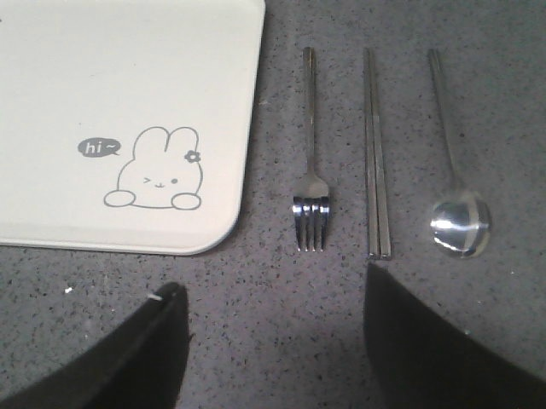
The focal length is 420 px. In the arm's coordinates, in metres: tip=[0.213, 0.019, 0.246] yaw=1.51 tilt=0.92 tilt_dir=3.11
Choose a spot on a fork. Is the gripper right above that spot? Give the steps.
Fork: at (311, 202)
Where the gripper would land: (291, 384)
Error right in the picture ≈ 0.018 m
Error up in the picture ≈ 0.111 m
Picture right, in the arm's axes = (cos(yaw), sin(yaw)) = (cos(1.51), sin(1.51)) = (0.061, 0.998)
Picture up, in the arm's axes = (-sin(yaw), cos(yaw)) = (-0.998, 0.061)
Move = error right * picture right + error up * picture up = 0.018 * (0.061, 0.998) + 0.111 * (-0.998, 0.061) = (-0.110, 0.025) m
Goal = tip + move = (0.213, 0.019) + (-0.110, 0.025) = (0.103, 0.044) m
Distance to move = sqrt((-0.110)^2 + 0.025^2) = 0.113 m
Lined up (within 0.02 m)? 0.113 >= 0.02, so no
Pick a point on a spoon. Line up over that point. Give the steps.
Spoon: at (461, 219)
Where the gripper would land: (291, 384)
Error right in the picture ≈ 0.114 m
Error up in the picture ≈ 0.096 m
Picture right, in the arm's axes = (cos(yaw), sin(yaw)) = (cos(1.51), sin(1.51)) = (0.061, 0.998)
Picture up, in the arm's axes = (-sin(yaw), cos(yaw)) = (-0.998, 0.061)
Move = error right * picture right + error up * picture up = 0.114 * (0.061, 0.998) + 0.096 * (-0.998, 0.061) = (-0.089, 0.120) m
Goal = tip + move = (0.213, 0.019) + (-0.089, 0.120) = (0.124, 0.139) m
Distance to move = sqrt((-0.089)^2 + 0.120^2) = 0.149 m
Already lined up (within 0.02 m)? 0.149 >= 0.02, so no
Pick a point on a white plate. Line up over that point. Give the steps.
White plate: at (125, 94)
Where the gripper would land: (291, 384)
Error right in the picture ≈ -0.125 m
Error up in the picture ≈ 0.217 m
Picture right, in the arm's axes = (cos(yaw), sin(yaw)) = (cos(1.51), sin(1.51)) = (0.061, 0.998)
Picture up, in the arm's axes = (-sin(yaw), cos(yaw)) = (-0.998, 0.061)
Move = error right * picture right + error up * picture up = -0.125 * (0.061, 0.998) + 0.217 * (-0.998, 0.061) = (-0.224, -0.112) m
Goal = tip + move = (0.213, 0.019) + (-0.224, -0.112) = (-0.011, -0.093) m
Distance to move = sqrt((-0.224)^2 + (-0.112)^2) = 0.250 m
Already lined up (within 0.02 m)? 0.250 >= 0.02, so no
